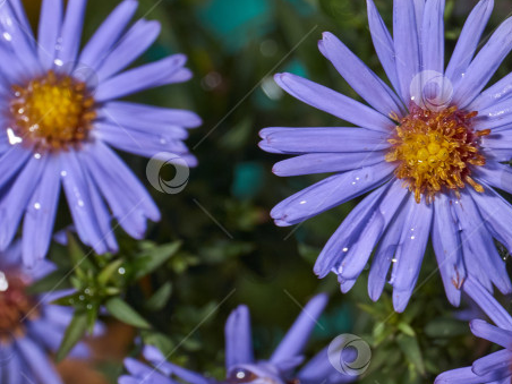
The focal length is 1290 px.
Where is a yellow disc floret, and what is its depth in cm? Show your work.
Pixel: (436, 151)
Edge pixels: (386, 152), (479, 150)
Size in the image = √((479 − 386)² + (152 − 150)²) = 93 px
Real size ≈ 1.0 cm
Depth = focal length × real size ÷ size in the image = 1290 × 1.0 ÷ 93 = 13.9 cm
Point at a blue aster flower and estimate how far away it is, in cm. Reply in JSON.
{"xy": [428, 150], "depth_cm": 13.9}
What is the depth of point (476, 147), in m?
0.142
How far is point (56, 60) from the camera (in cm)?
15.9
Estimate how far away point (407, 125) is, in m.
0.142
